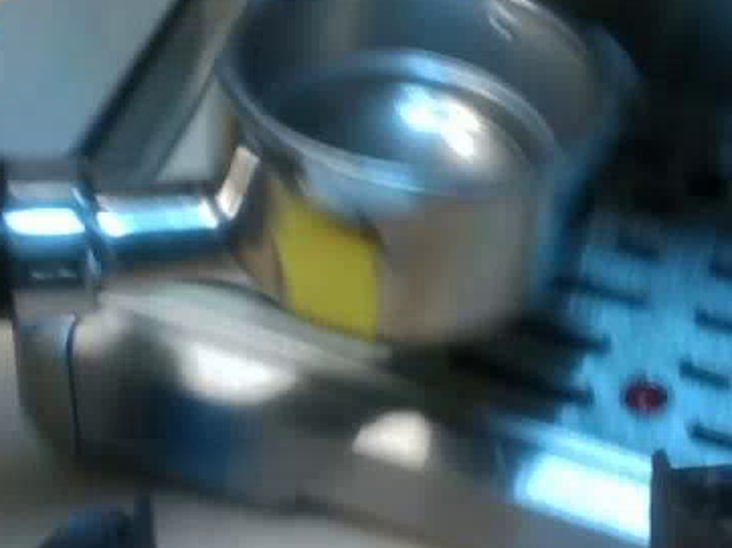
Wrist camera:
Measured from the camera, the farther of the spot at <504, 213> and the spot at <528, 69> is the spot at <528, 69>.
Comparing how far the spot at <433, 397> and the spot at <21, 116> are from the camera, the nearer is the spot at <433, 397>.
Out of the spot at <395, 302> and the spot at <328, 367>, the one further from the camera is the spot at <328, 367>.
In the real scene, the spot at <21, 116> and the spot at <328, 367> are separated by 0.12 meters, point to point.
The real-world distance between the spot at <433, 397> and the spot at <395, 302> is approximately 0.09 meters.
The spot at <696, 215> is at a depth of 0.33 meters.
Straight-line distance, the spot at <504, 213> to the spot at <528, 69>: 0.06 meters.
